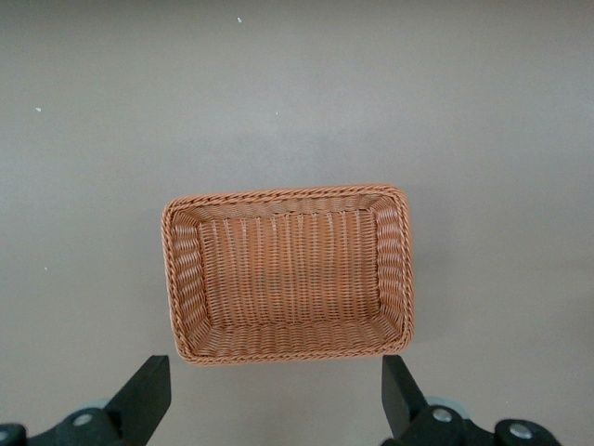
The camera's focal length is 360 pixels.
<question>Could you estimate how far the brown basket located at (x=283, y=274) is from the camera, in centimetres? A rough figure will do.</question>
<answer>56 cm.</answer>
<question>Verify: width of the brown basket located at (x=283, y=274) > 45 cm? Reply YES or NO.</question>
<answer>NO.</answer>
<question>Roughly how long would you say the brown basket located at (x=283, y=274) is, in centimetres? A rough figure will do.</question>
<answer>34 cm.</answer>
